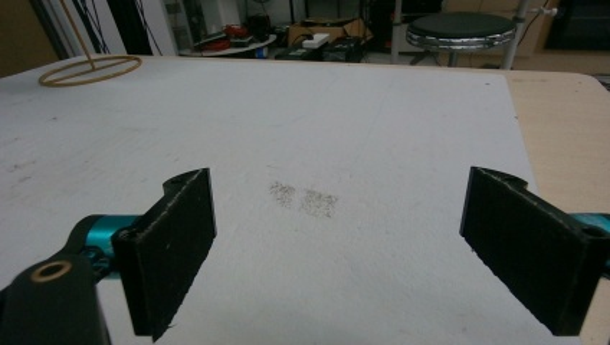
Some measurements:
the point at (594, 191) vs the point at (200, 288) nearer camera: The point at (200, 288)
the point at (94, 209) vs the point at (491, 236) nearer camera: The point at (491, 236)
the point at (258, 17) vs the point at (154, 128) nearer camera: The point at (154, 128)
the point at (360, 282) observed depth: 0.156 m
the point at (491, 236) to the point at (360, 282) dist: 0.081 m
